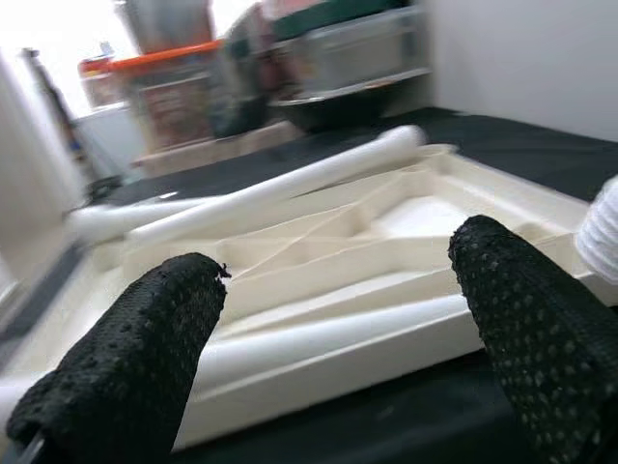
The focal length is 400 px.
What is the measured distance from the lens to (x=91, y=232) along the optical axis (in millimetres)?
462

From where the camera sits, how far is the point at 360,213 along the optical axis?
41.5cm

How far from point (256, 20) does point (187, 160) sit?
455mm

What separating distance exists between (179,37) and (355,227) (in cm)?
95.4

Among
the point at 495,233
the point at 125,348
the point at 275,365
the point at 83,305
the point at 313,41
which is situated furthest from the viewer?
the point at 313,41

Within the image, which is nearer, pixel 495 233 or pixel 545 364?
pixel 545 364

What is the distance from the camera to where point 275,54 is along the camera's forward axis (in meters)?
1.20

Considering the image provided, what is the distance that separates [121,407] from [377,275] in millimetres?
281

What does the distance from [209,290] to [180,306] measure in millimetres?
16

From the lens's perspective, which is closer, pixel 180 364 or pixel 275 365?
pixel 180 364

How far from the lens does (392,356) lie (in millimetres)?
226

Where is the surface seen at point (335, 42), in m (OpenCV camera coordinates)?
(0.051, -0.402, 0.836)

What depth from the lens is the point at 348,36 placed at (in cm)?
83.6

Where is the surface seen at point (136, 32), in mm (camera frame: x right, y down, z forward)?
(-487, -549, 1082)

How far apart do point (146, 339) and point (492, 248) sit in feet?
0.23

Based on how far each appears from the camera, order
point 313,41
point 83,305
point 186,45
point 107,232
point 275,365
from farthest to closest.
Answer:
point 186,45 > point 313,41 > point 107,232 > point 83,305 > point 275,365

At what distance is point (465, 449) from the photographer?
198 millimetres

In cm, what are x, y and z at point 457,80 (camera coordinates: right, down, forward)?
(31.3, -32.2, 84.0)

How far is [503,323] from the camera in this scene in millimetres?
79

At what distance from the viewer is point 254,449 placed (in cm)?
21.6

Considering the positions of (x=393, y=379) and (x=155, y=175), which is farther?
(x=155, y=175)

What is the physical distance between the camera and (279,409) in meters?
0.22

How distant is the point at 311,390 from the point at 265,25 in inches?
46.25
